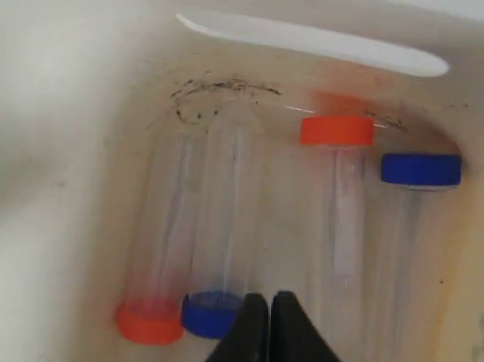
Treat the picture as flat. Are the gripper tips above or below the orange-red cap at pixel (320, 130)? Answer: Below.
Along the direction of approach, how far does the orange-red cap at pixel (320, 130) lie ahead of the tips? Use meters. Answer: About 0.118 m.
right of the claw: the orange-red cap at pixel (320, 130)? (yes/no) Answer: Yes.
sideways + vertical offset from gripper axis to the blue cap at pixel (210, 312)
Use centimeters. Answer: 3.2 cm left and 7.1 cm down.
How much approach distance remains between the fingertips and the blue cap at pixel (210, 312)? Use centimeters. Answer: About 11.4 cm.
